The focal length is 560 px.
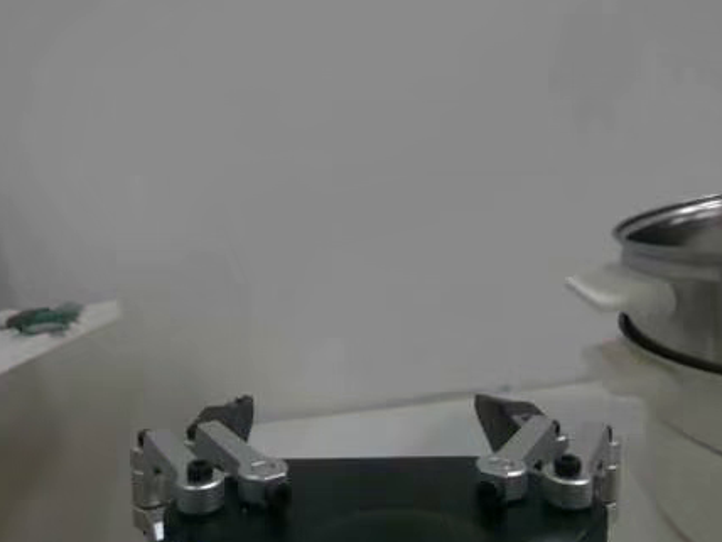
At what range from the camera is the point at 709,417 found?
335 millimetres

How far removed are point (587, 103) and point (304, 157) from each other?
0.333 meters

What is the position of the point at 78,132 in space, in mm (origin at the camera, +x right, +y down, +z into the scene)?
(-372, -182, 712)

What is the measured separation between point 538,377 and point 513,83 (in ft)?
1.165

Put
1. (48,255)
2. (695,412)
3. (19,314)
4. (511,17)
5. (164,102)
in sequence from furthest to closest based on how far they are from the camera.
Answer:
(48,255) > (164,102) > (511,17) > (19,314) > (695,412)

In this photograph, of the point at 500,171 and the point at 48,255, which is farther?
the point at 48,255

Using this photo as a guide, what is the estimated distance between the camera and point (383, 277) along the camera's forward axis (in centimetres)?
70.0

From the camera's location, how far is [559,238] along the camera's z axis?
666mm

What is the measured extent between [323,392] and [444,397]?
6.28 inches

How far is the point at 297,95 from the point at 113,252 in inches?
12.84

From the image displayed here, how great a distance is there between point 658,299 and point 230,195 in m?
0.515

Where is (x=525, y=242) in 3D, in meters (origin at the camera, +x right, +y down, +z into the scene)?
(0.196, -0.034, 0.672)

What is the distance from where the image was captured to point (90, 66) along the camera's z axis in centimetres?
69.6

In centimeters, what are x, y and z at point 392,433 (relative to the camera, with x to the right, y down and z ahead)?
(3.6, 18.8, 64.6)

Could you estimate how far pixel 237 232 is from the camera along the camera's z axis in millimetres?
712

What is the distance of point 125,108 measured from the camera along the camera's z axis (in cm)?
69.9

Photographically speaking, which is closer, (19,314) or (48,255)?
(19,314)

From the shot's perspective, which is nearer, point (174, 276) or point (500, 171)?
point (500, 171)

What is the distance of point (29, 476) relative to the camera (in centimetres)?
81.9

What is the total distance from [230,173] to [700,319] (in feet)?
1.776

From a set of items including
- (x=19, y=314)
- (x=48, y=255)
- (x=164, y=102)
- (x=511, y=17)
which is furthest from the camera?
(x=48, y=255)

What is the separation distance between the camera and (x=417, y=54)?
646 millimetres

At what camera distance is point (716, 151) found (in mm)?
627
